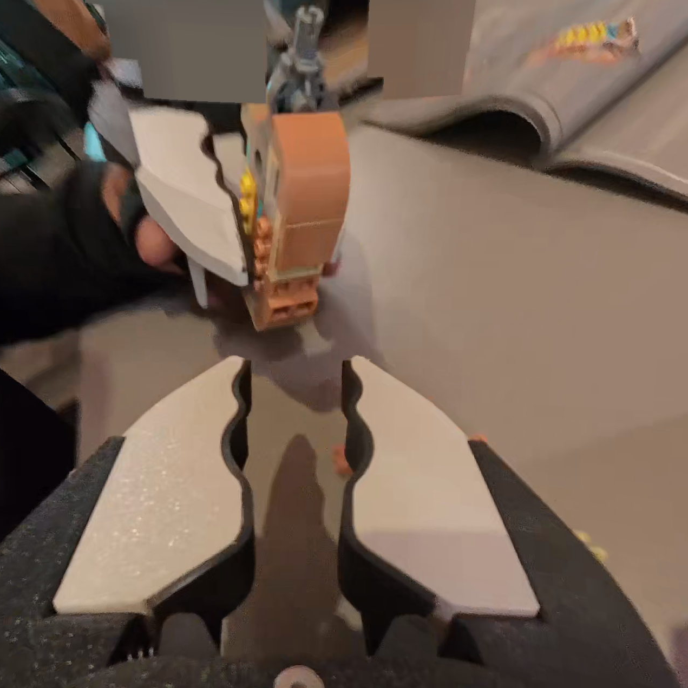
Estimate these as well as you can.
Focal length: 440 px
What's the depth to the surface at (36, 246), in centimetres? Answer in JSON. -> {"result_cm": 29.5}
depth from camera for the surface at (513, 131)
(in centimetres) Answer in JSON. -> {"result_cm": 28.7}
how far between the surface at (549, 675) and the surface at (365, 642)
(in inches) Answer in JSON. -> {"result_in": 4.3}
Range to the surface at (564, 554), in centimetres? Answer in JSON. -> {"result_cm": 7.1}
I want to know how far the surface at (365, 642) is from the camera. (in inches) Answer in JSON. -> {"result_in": 5.6}
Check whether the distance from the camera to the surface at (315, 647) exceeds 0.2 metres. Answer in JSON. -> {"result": false}
